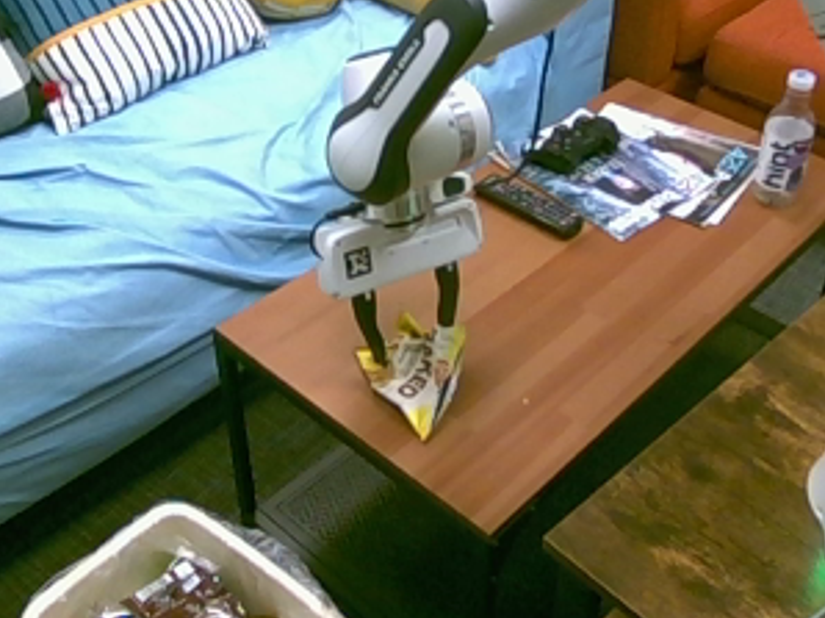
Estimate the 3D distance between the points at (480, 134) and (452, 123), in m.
0.039
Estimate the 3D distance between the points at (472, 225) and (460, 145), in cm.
18.9
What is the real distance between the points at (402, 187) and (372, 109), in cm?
8.0
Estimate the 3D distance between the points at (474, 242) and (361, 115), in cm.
29.1
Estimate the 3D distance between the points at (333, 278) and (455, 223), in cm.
16.1
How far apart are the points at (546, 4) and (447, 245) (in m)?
0.386
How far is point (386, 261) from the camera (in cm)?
121.0
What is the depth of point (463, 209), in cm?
124.6
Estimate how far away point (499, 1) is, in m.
0.937
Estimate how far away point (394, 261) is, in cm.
121.5
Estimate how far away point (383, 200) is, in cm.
105.7
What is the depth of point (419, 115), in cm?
99.4
